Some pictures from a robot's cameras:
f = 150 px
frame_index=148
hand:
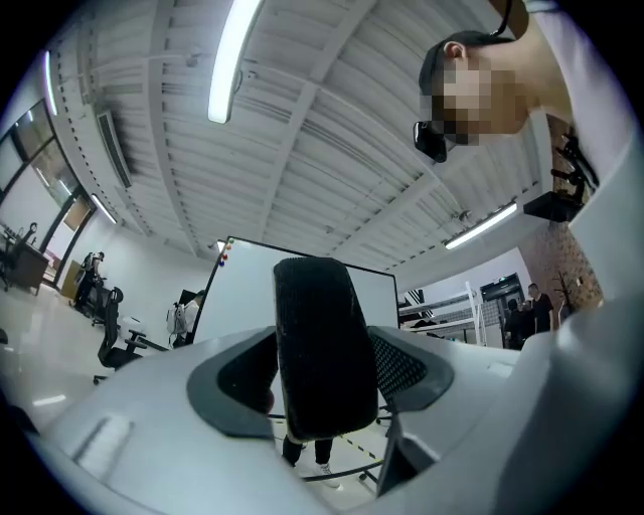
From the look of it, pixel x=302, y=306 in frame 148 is 0.1 meters from the camera.
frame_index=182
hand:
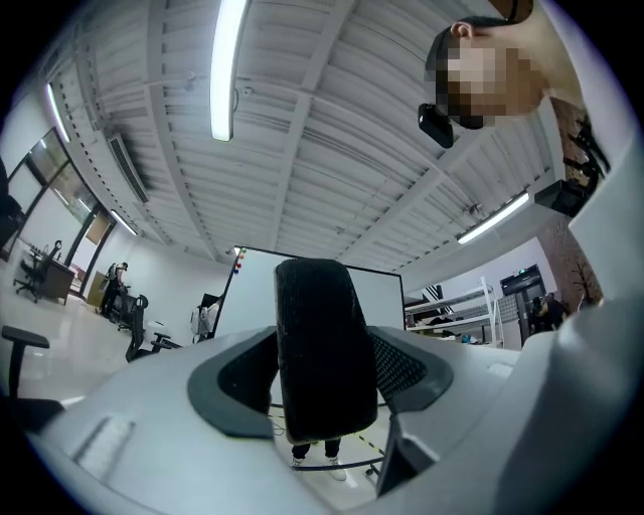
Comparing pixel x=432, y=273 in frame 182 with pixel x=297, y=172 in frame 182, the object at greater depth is pixel x=432, y=273 in frame 182.
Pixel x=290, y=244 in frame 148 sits 3.2 meters from the camera.
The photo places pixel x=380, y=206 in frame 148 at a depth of 2.1 meters.
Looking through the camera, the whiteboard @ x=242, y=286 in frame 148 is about 0.7 meters away.
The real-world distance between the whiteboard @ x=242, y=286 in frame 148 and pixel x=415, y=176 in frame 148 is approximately 2.1 meters.
